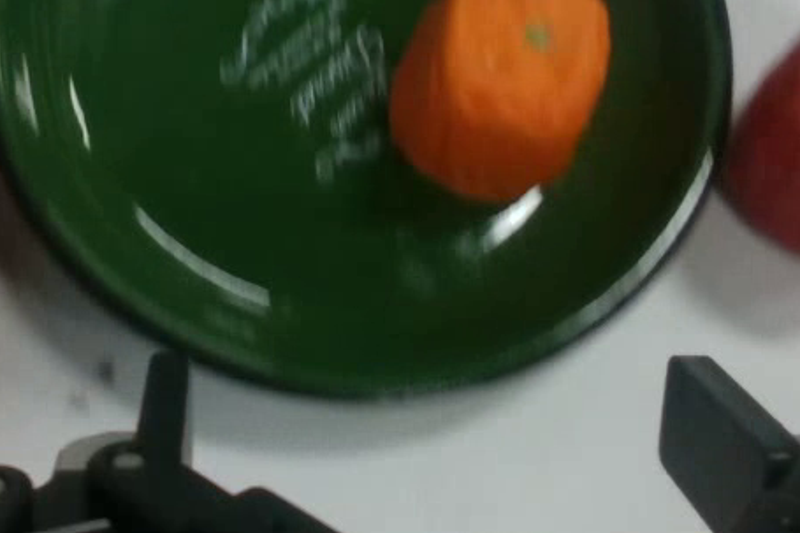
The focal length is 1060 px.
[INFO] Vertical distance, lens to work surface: 0.311 meters
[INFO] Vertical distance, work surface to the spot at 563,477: 0.000 meters
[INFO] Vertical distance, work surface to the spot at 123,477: 0.182 meters
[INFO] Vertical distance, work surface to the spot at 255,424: 0.000 meters
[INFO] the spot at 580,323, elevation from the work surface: 0.026 meters
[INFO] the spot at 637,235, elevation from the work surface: 0.020 meters
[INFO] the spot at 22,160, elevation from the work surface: 0.032 meters
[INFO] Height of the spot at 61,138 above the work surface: 0.017 meters
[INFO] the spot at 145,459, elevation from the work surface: 0.178 meters
